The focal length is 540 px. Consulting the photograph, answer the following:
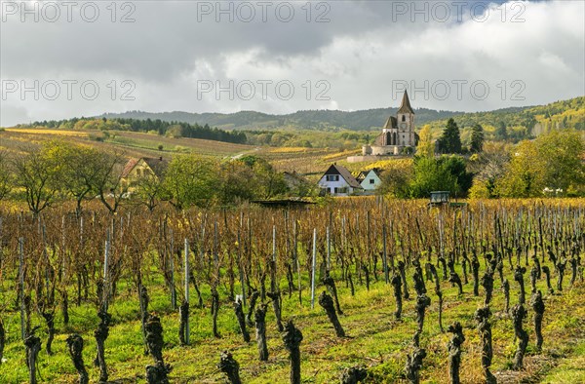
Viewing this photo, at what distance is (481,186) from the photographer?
5238cm

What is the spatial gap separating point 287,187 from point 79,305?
35726mm

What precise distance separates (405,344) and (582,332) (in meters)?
3.25

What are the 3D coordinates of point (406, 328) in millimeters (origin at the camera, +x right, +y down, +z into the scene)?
(2155, 2599, 10164)

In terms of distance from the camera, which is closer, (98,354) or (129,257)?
(98,354)

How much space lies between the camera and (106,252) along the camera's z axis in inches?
435

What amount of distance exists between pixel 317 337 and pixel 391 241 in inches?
314

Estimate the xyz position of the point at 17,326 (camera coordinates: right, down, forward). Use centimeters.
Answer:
(-602, 293, 1171)

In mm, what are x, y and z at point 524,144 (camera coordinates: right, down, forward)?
(23695, -4839, 54812)

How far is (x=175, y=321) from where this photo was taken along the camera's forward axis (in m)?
11.9

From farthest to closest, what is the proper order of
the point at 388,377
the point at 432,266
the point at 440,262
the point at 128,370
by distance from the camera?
the point at 440,262 > the point at 432,266 > the point at 128,370 > the point at 388,377

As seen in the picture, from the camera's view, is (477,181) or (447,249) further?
(477,181)

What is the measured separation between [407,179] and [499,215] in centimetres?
2931

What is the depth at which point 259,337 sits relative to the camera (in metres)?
8.41

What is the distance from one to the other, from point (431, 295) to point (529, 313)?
11.4ft

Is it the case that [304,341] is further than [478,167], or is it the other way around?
[478,167]

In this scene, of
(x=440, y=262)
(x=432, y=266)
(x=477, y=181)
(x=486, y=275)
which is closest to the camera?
(x=486, y=275)

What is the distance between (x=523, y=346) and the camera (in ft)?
24.3

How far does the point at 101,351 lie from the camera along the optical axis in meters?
8.05

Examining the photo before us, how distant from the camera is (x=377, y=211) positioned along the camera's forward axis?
77.9 ft

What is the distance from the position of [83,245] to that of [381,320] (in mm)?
9244

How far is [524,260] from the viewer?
21875 mm

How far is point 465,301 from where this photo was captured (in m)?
13.1
